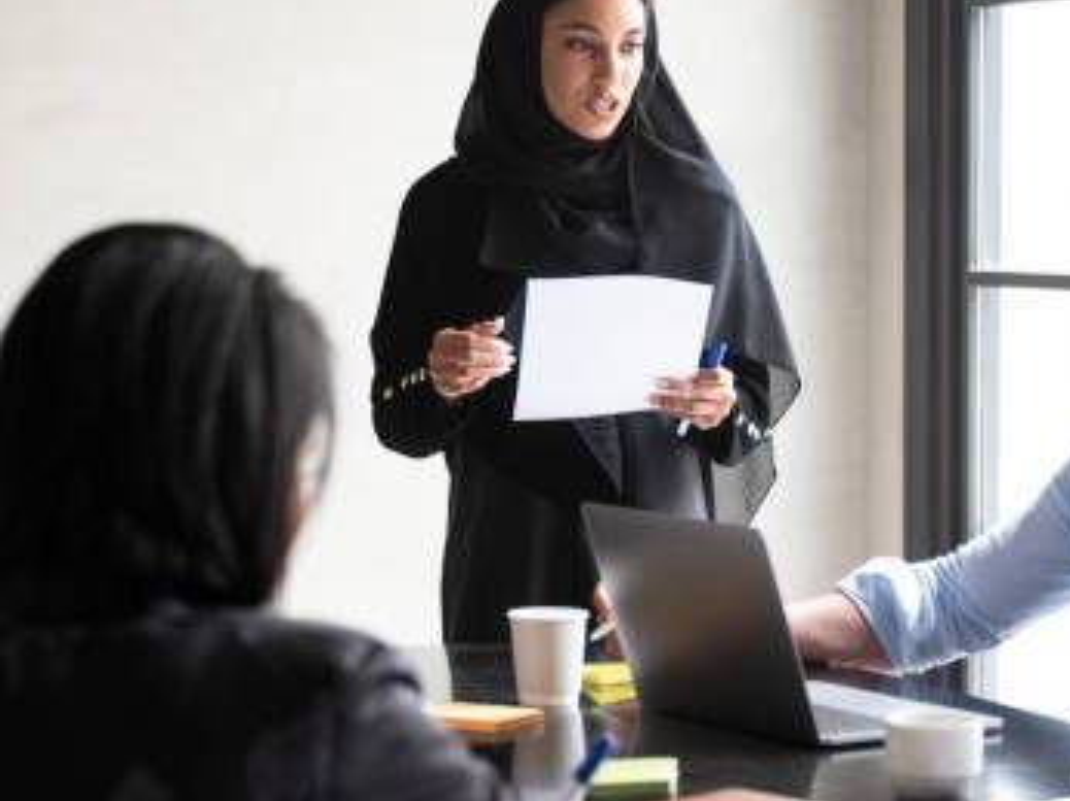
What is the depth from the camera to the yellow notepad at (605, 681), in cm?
510.2
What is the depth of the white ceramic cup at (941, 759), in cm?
414.0
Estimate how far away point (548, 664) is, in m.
4.870
